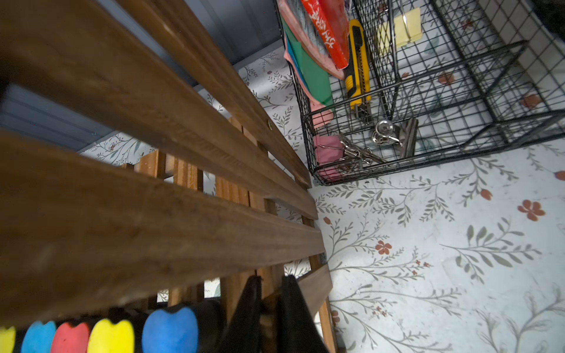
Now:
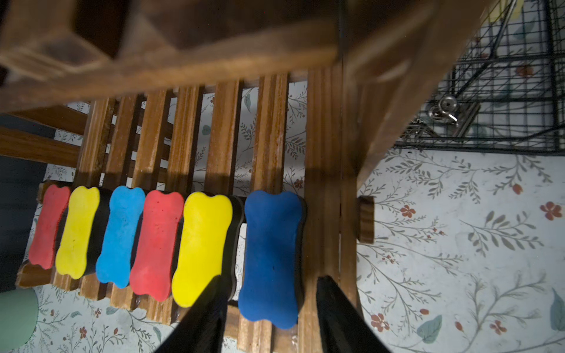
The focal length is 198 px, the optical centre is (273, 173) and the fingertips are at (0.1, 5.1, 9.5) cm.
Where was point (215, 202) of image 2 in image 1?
[118, 331]
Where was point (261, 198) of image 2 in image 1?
[160, 320]
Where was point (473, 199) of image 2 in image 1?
[446, 217]
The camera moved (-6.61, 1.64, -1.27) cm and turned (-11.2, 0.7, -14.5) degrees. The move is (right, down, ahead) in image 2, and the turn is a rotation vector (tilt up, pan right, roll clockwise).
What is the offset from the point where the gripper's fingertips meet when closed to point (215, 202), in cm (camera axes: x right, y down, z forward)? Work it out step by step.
In image 1: (118, 331)
Lens distortion: small
Without the rotation = (118, 331) rotated by (11.2, -0.7, 14.5) degrees = (104, 239)
Shift in x = 104 − 215 = -111 px
Pixels from centre = 104 − 273 = -169 px
Depth = (focal length × move right − pixels from centre × move ahead) / shift = (198 × (-6.61) − (-169) × (-1.27)) / (-111) = (-1308.78 − 214.63) / (-111) = -1523.41 / (-111) = 13.7 cm
Right of the camera = (x − centre x) × depth / focal length = (215 − 273) × 13.7 / 198 = -4.0 cm
Down from the camera = (y − centre y) × depth / focal length = (202 − 173) × 13.7 / 198 = 2.0 cm
Offset = (right, down, depth) − fingertips = (-4.0, 2.0, 13.7) − (0.1, 5.1, 9.5) = (-4.1, -3.1, 4.2) cm
Between the fingers? no
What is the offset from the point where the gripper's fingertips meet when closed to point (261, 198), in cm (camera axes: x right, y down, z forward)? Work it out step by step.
In image 1: (160, 320)
Lens distortion: small
Without the rotation = (160, 320) rotated by (11.2, -0.7, 14.5) degrees = (143, 239)
Shift in x = 143 − 261 = -118 px
Pixels from centre = 143 − 273 = -130 px
Depth = (focal length × move right − pixels from centre × move ahead) / shift = (198 × (-6.61) − (-130) × (-1.27)) / (-118) = (-1308.78 − 165.1) / (-118) = -1473.88 / (-118) = 12.5 cm
Right of the camera = (x − centre x) × depth / focal length = (261 − 273) × 12.5 / 198 = -0.8 cm
Down from the camera = (y − centre y) × depth / focal length = (198 − 173) × 12.5 / 198 = 1.6 cm
Offset = (right, down, depth) − fingertips = (-0.8, 1.6, 12.5) − (0.1, 5.1, 9.5) = (-0.9, -3.5, 3.0) cm
Between the fingers? no
